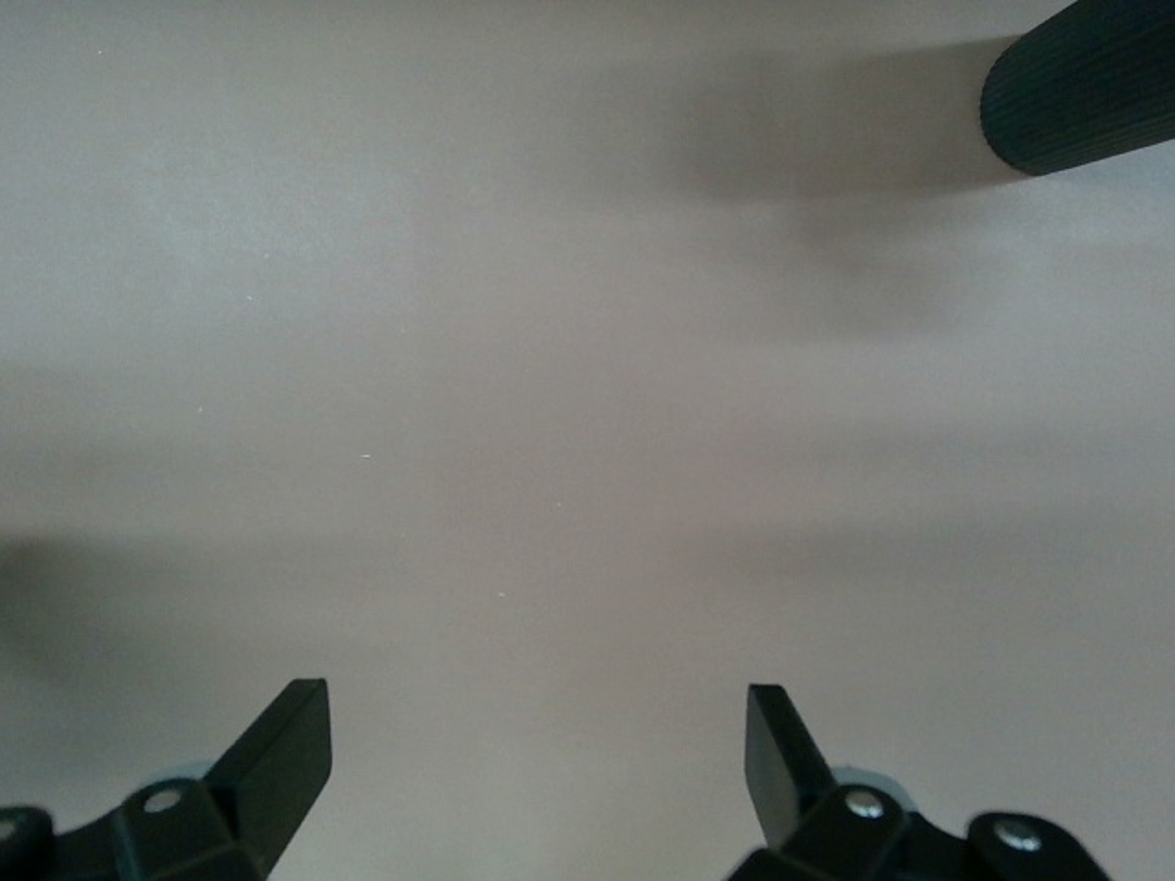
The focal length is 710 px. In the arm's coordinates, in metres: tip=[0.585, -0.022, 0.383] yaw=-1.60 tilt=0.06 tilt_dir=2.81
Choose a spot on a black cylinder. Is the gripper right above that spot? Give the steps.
Black cylinder: pixel (1078, 92)
Spot straight below the gripper: (581, 435)
Gap right in the picture ≈ 0.279 m
Gap up in the picture ≈ 0.208 m
Picture right, in the arm's axes = (cos(yaw), sin(yaw)) = (cos(-1.60), sin(-1.60)) = (-0.029, -1.000)
Picture up, in the arm's axes = (-sin(yaw), cos(yaw)) = (1.000, -0.029)
Move = gap right * picture right + gap up * picture up = 0.279 * (-0.029, -1.000) + 0.208 * (1.000, -0.029) = (0.200, -0.285) m
Goal = tip + move = (0.585, -0.022) + (0.200, -0.285) = (0.785, -0.307) m
Distance to move = sqrt(0.200^2 + (-0.285)^2) = 0.348 m
Lined up (within 0.02 m)? 0.348 >= 0.02, so no
